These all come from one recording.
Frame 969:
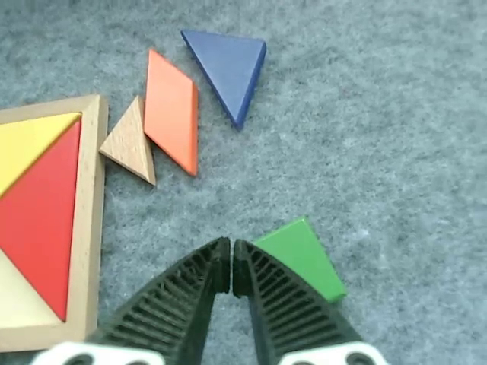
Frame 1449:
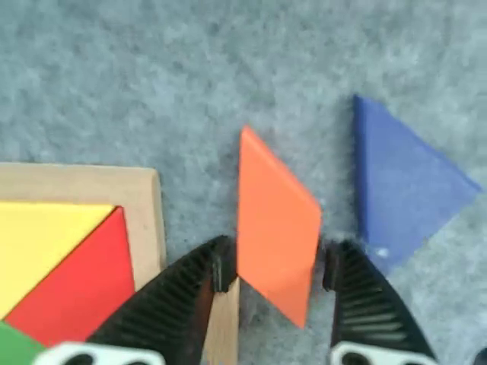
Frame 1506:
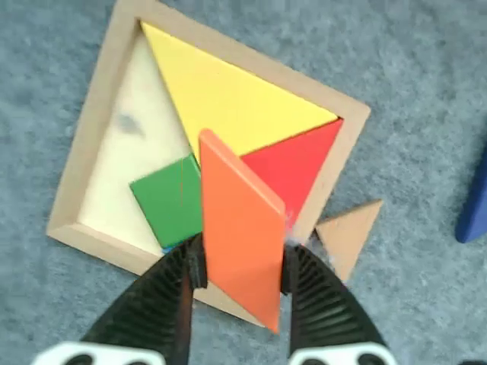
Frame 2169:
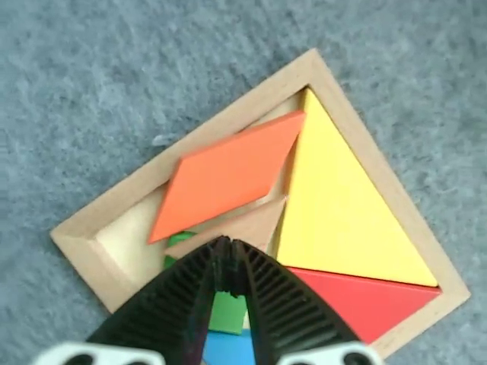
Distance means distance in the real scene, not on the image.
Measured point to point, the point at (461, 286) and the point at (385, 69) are 10 cm apart.
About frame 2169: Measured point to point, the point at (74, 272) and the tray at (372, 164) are 13 cm apart.
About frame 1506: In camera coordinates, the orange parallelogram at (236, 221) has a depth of 11 cm.
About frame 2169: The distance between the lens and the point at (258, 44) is 13 cm.
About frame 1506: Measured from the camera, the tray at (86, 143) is 16 cm away.
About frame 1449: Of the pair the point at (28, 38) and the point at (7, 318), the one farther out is the point at (7, 318).
